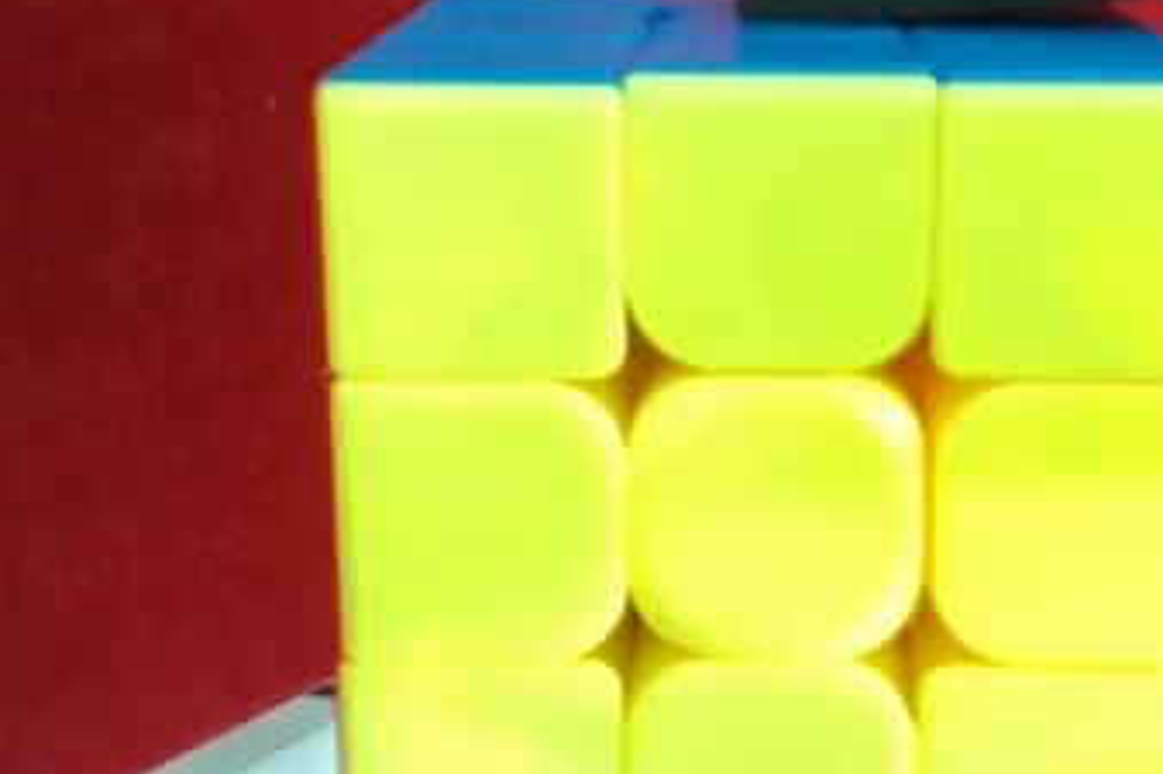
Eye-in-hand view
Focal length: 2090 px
Edge to edge, the cube at (476,486) spans 15 millimeters.
